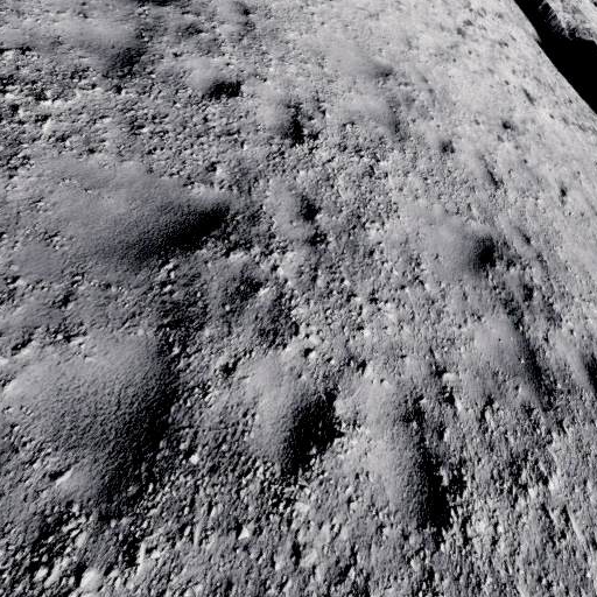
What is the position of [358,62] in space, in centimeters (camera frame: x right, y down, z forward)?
(110, -438, 668)

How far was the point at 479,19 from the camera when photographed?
49.9ft

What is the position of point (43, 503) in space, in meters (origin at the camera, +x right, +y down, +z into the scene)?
(-1.33, 1.06, 1.94)

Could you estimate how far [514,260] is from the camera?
5609 millimetres

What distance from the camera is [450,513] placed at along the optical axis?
2971 mm

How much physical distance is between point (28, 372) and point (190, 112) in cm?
321

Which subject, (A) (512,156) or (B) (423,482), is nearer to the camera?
(B) (423,482)

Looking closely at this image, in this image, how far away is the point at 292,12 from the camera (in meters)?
6.43

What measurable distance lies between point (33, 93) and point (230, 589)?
430 centimetres

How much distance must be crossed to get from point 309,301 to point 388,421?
1.18 metres

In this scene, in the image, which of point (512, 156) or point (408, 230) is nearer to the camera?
point (408, 230)

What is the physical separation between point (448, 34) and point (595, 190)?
6.02 m

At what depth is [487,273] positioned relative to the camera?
5.07 m

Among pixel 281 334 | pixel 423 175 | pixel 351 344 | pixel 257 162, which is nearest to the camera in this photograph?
pixel 281 334

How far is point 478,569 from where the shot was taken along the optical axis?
2849 millimetres

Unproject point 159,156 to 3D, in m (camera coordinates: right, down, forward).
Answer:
(-1.41, -1.43, 3.57)

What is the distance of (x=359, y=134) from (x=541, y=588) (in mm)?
5212

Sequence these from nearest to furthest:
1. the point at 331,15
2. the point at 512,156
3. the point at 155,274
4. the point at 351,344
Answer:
the point at 155,274
the point at 351,344
the point at 331,15
the point at 512,156

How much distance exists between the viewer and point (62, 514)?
1958mm

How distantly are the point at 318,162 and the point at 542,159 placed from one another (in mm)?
7594

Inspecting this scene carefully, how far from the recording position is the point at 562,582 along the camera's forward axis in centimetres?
313

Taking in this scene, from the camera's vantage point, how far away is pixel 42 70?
3.45m

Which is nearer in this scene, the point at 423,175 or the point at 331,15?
the point at 423,175
